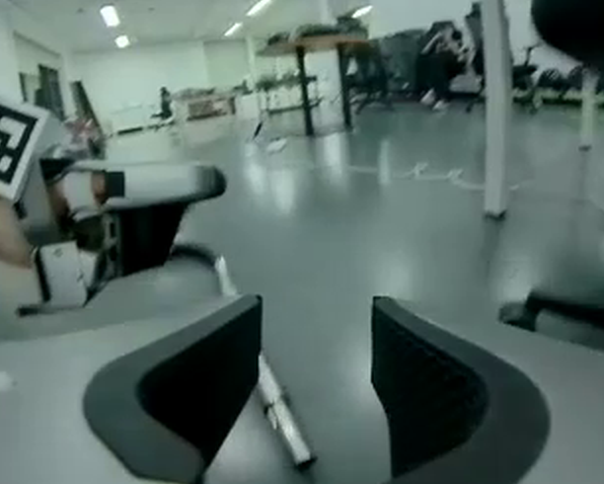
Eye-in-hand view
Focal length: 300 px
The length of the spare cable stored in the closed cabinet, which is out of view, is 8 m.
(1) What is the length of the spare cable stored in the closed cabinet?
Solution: It is 8 m.
(2) Estimate depth: the glossy grey floor at (374,204). Give it in millimeters. Use a full sentence.
Solution: The estimated depth of the glossy grey floor at (374,204) from the camera is 981mm.
(3) For this photo, is point (338,330) or point (445,78) closer to the camera? Use a full sentence.
Solution: Point (338,330) and point (445,78) differ in depth, and the closer of them is point (338,330).
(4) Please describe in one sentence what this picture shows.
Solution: The picture shows a large indoor room with a shiny floor, tables and chairs in the background, and a pair of dark gripper jaws in the foreground.
(5) Can you tell how far point (354,206) is from the camera, in millimeters? Use a full sentence.
Solution: From the viewpoint of this photo, point (354,206) is 986mm away.
(6) Judge whether point (447,168) lies more than 600mm away from the camera. Yes or no?
Solution: yes
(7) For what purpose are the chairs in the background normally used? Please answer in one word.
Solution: Sitting
